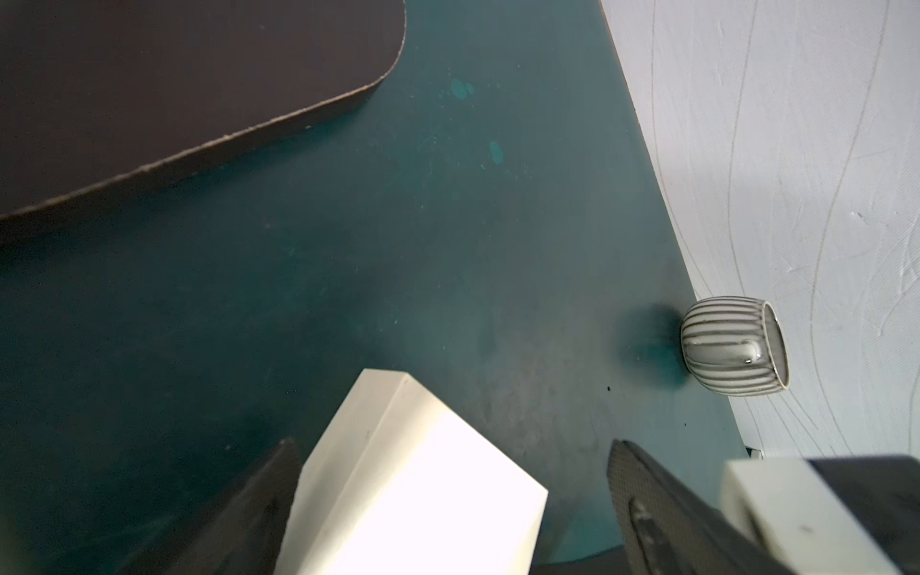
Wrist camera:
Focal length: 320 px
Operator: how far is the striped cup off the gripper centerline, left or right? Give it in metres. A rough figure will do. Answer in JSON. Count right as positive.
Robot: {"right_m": 0.26}
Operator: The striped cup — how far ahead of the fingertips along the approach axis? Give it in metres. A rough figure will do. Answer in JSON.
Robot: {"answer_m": 0.18}
